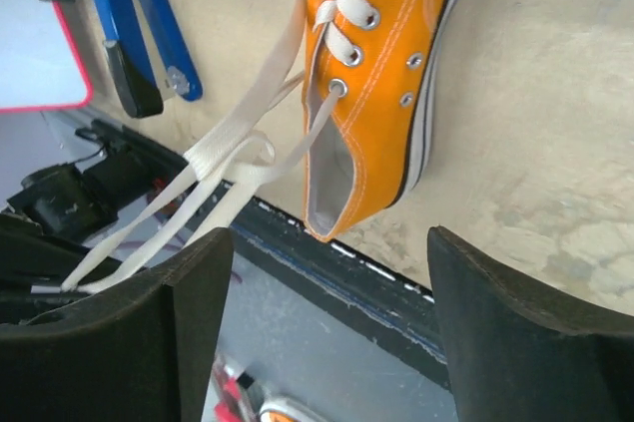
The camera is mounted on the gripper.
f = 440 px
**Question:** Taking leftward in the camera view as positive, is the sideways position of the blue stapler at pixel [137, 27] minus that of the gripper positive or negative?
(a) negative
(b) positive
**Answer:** (b)

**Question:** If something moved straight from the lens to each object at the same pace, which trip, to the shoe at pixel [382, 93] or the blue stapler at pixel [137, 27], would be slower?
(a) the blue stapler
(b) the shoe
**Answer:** (a)

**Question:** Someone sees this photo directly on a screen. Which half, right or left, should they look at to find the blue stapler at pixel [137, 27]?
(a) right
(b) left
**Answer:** (b)

